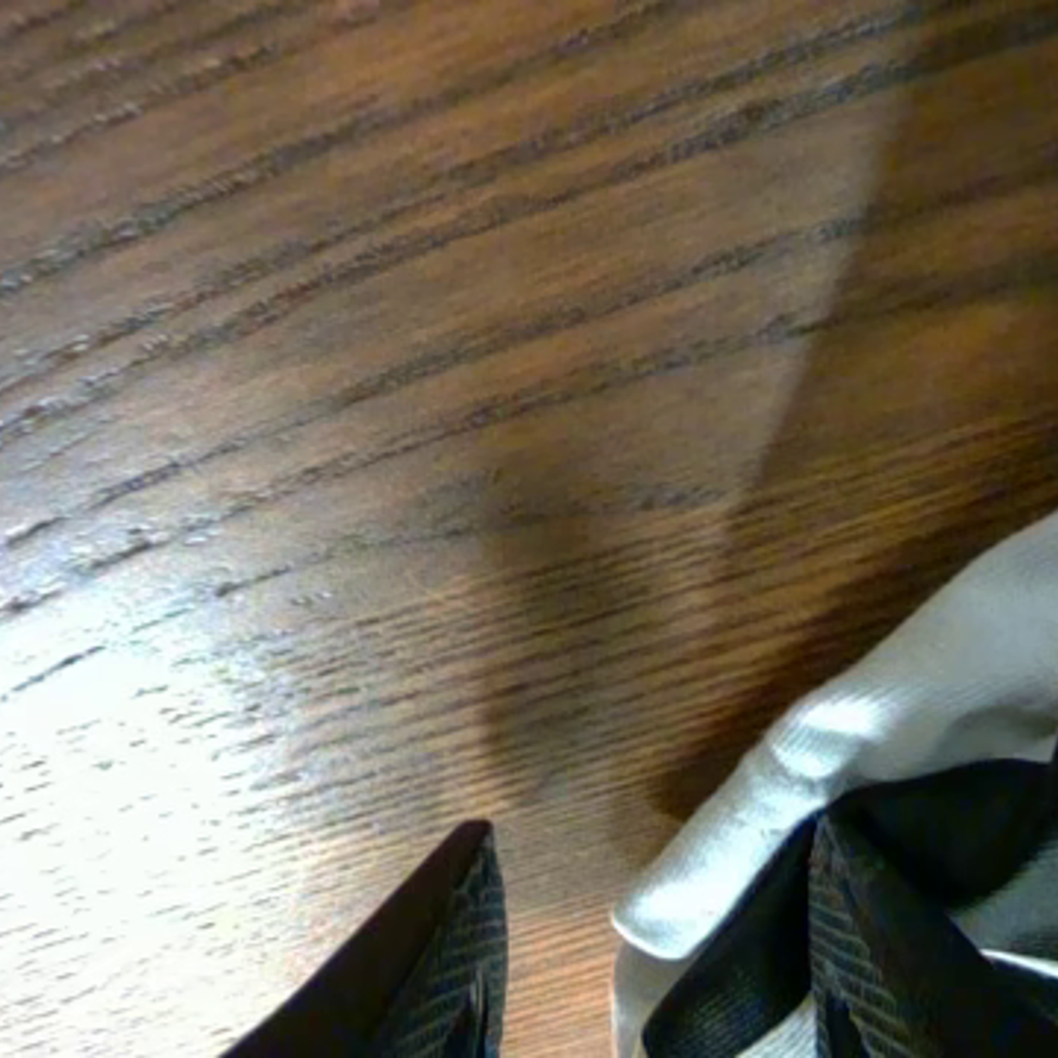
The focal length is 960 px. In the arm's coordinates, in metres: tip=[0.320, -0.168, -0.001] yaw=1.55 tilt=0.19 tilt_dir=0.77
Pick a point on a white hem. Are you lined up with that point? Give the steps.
White hem: at (721, 865)
Going straight down, the gripper lands at: (649, 825)
Offset right in the picture ≈ 0.007 m
Offset up in the picture ≈ -0.002 m
Picture right, in the arm's axes = (cos(yaw), sin(yaw)) = (cos(1.55), sin(1.55)) = (0.021, 1.000)
Picture up, in the arm's axes = (-sin(yaw), cos(yaw)) = (-1.000, 0.021)
Move = offset right × picture right + offset up × picture up = 0.007 × (0.021, 1.000) + (-0.002) × (-1.000, 0.021) = (0.002, 0.007) m
Target = tip + move = (0.320, -0.168) + (0.002, 0.007) = (0.322, -0.161) m
Length of the move = √(0.002² + 0.007²) = 0.007 m
Lined up (within 0.02 m)? 0.007 < 0.02, so yes
